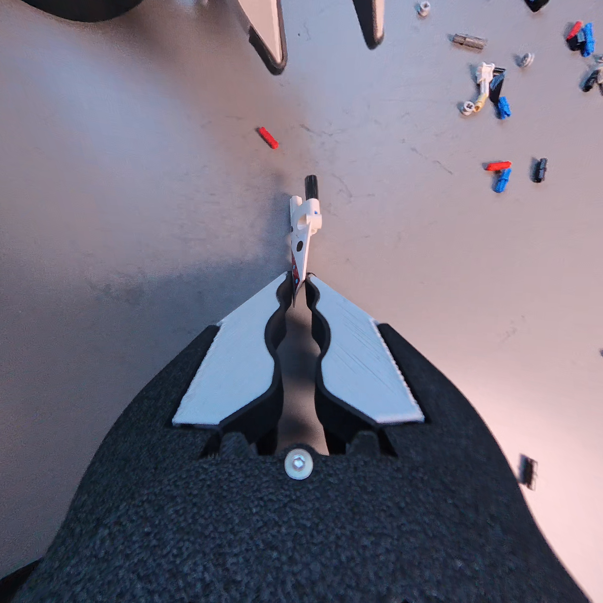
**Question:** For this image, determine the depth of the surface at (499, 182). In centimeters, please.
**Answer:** 17.0

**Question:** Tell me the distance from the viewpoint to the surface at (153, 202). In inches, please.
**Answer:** 6.1

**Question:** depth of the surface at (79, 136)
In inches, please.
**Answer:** 6.2

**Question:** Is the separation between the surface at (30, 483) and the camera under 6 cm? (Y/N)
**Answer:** N

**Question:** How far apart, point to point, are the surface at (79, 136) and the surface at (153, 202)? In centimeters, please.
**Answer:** 6.3

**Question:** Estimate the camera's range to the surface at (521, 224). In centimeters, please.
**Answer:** 17.0

